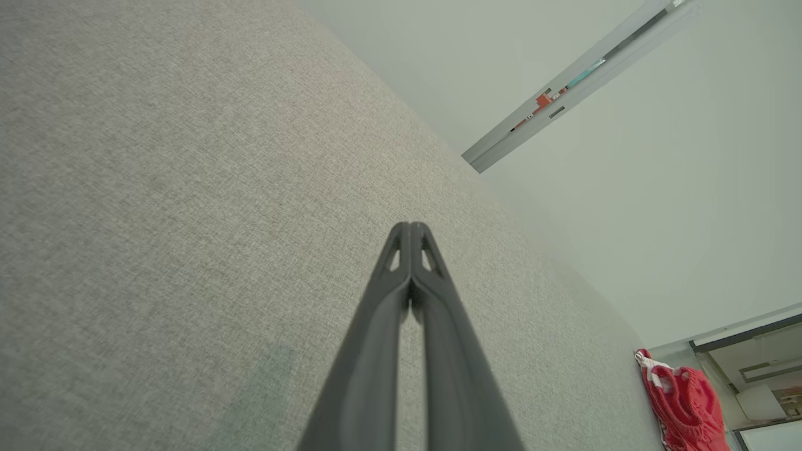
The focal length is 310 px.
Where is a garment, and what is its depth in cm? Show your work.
Location: (685, 403)
Opposite edges: (653, 410), (714, 390)
Apparent span = √((714 − 653)² + (410 − 390)²) = 64 px
Physical span ≈ 8.9 cm
Distance from the camera = focal length × physical span ÷ apparent span = 310 × 8.9 ÷ 64 = 43.1 cm
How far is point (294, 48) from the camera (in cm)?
29.7
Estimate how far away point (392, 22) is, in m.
0.633
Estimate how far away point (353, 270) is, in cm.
19.9
